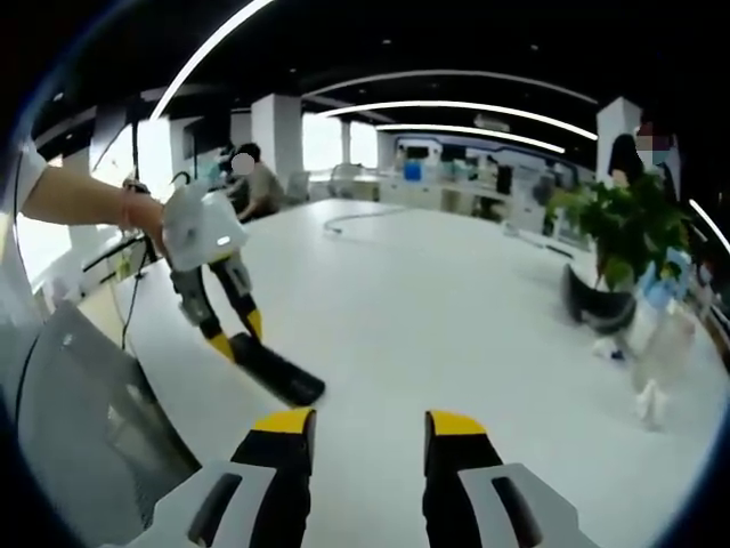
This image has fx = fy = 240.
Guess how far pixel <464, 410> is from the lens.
20.8 centimeters.
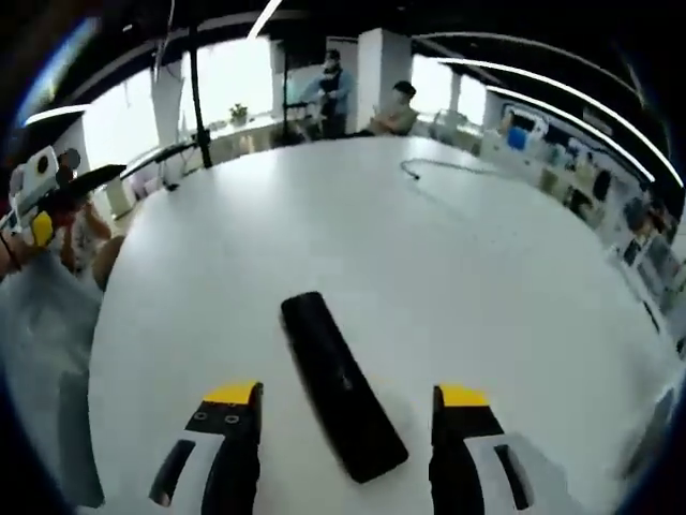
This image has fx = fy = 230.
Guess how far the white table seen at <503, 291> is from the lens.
20.7 centimeters.
